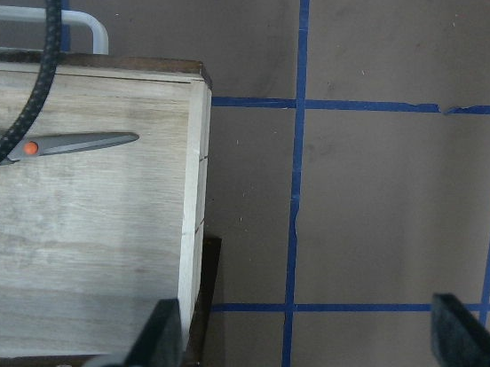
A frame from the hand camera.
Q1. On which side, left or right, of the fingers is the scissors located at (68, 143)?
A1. Left

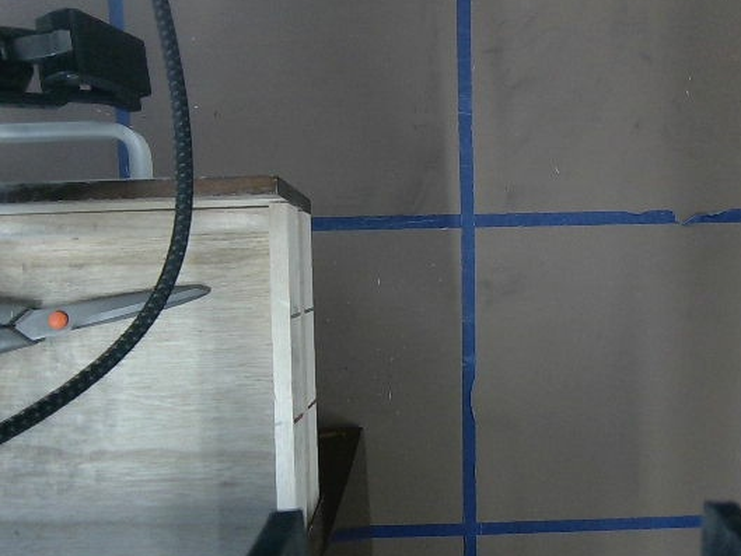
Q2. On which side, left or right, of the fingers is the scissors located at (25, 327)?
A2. Left

